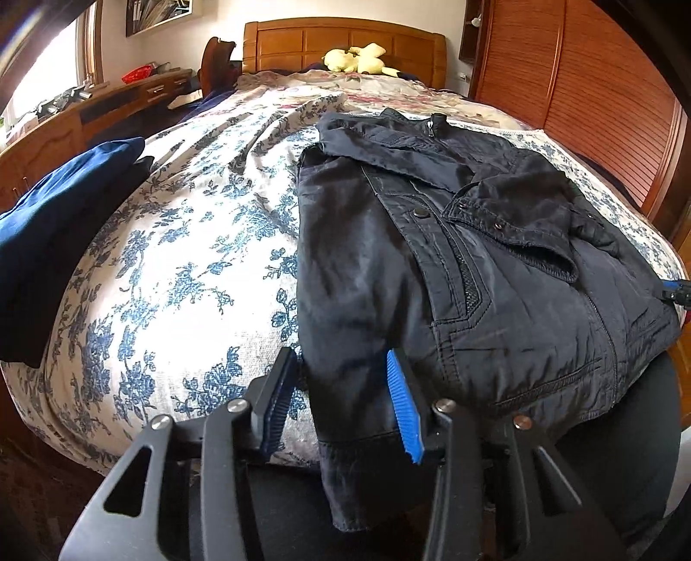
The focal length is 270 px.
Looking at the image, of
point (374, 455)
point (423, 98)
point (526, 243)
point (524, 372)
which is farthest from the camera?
point (423, 98)

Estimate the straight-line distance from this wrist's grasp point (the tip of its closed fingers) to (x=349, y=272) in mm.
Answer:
44

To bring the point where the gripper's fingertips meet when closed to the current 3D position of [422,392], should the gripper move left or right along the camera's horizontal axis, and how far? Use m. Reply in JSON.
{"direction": "right", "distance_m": 0.026}

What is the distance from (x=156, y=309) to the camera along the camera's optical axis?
5.43 inches

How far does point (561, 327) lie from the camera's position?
0.436ft

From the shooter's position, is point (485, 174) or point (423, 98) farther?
point (423, 98)

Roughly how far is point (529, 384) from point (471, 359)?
0.045 m

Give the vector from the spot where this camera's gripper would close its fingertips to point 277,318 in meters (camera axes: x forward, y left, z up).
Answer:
(0.003, 0.034, 0.018)

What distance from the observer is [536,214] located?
24.1 cm

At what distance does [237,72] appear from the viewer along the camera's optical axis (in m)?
1.162

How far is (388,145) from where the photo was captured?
35.8 cm

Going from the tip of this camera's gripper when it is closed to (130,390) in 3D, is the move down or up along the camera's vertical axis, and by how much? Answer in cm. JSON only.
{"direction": "down", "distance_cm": 2.5}

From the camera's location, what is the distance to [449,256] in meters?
0.165

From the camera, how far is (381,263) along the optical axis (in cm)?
14.6

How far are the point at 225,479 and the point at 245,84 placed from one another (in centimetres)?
162.3

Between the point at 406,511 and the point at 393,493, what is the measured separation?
0.046 feet

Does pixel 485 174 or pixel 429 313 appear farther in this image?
pixel 485 174

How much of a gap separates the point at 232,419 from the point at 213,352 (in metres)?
0.066

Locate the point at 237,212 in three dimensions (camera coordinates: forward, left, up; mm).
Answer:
(218, 95, 67)

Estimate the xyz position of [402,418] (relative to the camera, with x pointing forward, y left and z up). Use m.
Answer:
(0.078, -0.019, -0.043)

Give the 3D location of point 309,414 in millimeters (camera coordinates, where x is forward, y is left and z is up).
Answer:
(108, 15, -57)

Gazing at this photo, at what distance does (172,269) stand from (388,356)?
157 millimetres

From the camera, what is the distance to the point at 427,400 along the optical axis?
76mm

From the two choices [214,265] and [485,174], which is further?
[485,174]

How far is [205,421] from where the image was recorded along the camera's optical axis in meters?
0.064

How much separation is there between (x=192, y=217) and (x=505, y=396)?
0.934ft

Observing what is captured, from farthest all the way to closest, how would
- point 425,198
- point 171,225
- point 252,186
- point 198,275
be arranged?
1. point 252,186
2. point 425,198
3. point 171,225
4. point 198,275
